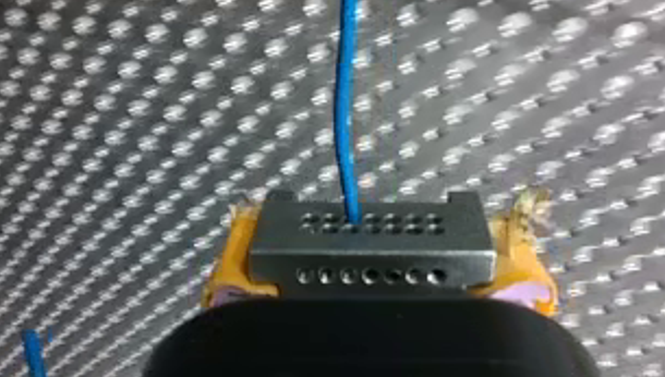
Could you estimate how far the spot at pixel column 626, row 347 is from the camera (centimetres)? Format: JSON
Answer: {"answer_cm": 30.4}
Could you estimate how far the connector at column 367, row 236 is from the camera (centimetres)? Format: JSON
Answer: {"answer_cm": 11.9}
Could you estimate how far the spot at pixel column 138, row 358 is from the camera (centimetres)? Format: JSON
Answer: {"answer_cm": 45.6}
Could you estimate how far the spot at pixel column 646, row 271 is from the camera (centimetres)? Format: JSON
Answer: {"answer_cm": 27.9}
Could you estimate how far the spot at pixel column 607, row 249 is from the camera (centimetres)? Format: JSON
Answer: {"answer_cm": 28.0}
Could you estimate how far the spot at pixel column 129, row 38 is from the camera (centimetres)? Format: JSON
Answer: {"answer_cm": 31.3}
